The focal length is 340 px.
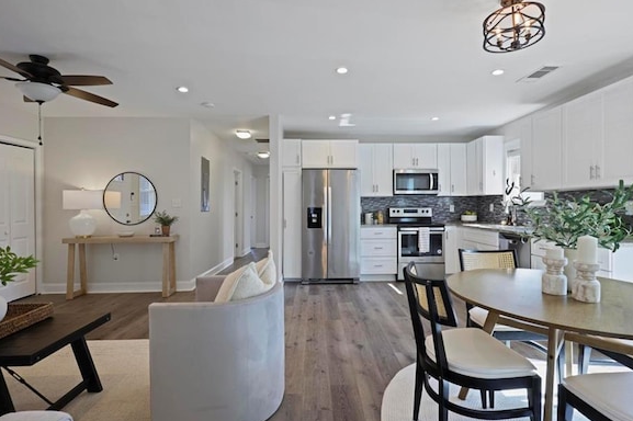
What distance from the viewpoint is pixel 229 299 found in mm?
1810

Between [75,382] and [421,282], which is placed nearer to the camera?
[421,282]

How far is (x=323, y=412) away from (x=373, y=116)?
3727 millimetres

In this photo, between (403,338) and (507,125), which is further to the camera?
(507,125)

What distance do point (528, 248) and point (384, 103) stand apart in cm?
229

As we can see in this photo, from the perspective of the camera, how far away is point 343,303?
4.21 m

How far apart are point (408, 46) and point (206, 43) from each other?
1.51 m

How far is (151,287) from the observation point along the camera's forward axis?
15.8 feet

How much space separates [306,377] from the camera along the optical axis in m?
2.38

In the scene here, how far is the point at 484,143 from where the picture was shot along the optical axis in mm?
5151

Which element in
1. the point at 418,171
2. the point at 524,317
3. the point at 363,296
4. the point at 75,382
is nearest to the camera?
the point at 524,317

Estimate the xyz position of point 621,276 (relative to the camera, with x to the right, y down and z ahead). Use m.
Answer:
(2.43, 0.53, 2.73)

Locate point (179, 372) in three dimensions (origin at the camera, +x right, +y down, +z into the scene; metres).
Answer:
(-0.67, 0.79, 1.69)

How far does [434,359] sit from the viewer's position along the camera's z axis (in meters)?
1.64

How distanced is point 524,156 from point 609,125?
123 cm

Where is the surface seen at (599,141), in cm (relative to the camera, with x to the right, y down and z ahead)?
(259, -63, 312)

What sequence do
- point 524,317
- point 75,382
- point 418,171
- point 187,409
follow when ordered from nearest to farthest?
point 524,317, point 187,409, point 75,382, point 418,171

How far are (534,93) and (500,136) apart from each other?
1528 mm

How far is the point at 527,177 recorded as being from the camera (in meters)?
4.19

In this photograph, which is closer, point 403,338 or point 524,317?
point 524,317

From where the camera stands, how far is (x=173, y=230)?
4.82 metres

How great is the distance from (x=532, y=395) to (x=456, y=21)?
216 centimetres

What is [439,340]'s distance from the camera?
5.08ft
